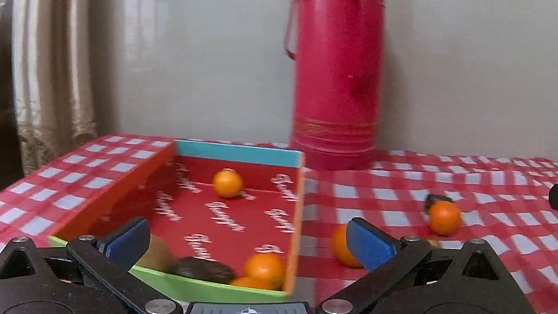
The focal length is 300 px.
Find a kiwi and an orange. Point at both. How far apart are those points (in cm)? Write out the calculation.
Kiwi: pixel (159, 252), depth ≈ 20.1 cm
Orange: pixel (227, 182), depth ≈ 35.1 cm
Offset in the image plane ≈ 5.2 cm
Depth offset = 35.1 - 20.1 = 15.0 cm
Total distance = √(offset in the image plane² + depth offset²) = √(5.2² + 15.0²) = 15.9 cm
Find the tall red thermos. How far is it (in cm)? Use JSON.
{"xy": [336, 62], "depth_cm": 40.0}
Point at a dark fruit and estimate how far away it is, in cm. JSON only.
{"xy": [436, 199], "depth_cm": 30.3}
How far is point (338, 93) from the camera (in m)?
0.412
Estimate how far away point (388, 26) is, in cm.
50.5
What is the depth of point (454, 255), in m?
0.080
